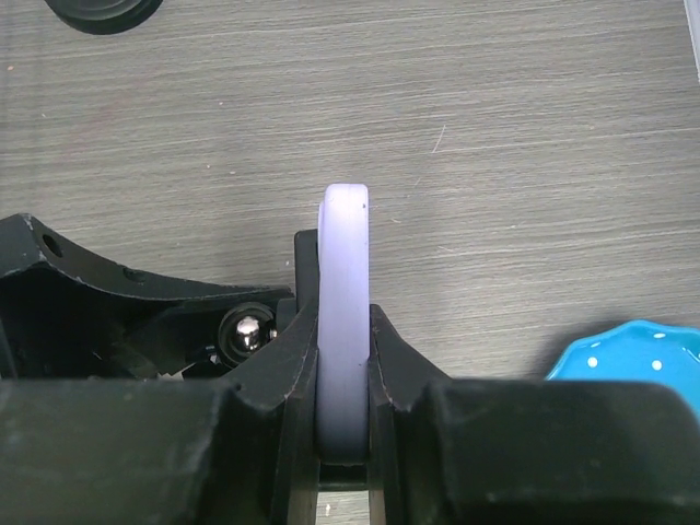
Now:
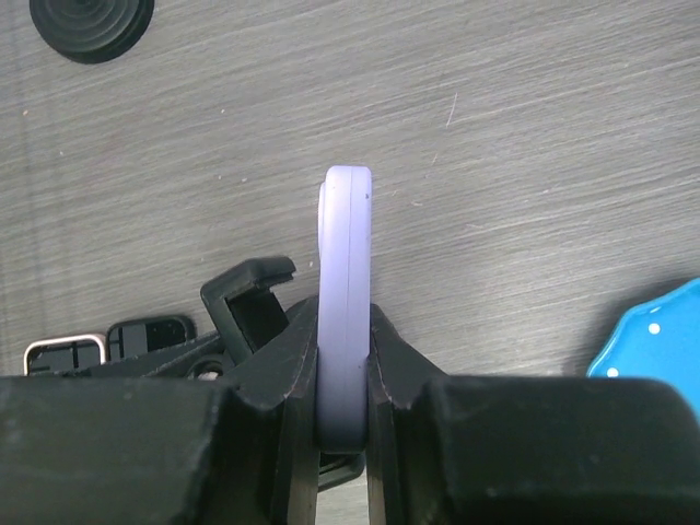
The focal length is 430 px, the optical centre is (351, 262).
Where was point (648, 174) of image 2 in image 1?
[600, 225]
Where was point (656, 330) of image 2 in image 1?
[594, 364]
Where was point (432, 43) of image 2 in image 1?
[428, 77]
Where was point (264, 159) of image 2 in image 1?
[255, 156]
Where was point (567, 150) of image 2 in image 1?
[535, 193]
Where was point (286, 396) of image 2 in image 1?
on the gripper
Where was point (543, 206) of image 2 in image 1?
[508, 239]
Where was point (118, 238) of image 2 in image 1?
[92, 211]
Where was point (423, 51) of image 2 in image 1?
[419, 83]
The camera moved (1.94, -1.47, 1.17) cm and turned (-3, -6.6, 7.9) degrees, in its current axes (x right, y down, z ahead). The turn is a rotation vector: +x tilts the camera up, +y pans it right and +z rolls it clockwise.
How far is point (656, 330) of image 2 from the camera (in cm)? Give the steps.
Match in image 1: (594, 364)
Lens distortion: small
Without the rotation = (594, 364) rotated by (3, 6.6, -7.9) degrees = (673, 307)
Parallax in y = 307 − 330 = -23 px
Pixels from centre = 307 − 262 = 45 px
Depth = (focal length × move down − pixels from centre × move ahead) / parallax = (430 × (-1.47) − 45 × 1.17) / (-23) = (-632.1 − 52.65) / (-23) = -684.75 / (-23) = 29.8 cm
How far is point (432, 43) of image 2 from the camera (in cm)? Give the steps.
Match in image 1: (428, 77)
Lens distortion: small
Without the rotation = (428, 77) rotated by (3, 6.6, -7.9) degrees = (453, 32)
Parallax in x = 453 − 432 = 21 px
Pixels from centre = 453 − 351 = 102 px
Depth = (focal length × move right − pixels from centre × move ahead) / parallax = (430 × 1.94 − 102 × 1.17) / 21 = (834.2 − 119.34) / 21 = 714.86 / 21 = 34.0 cm
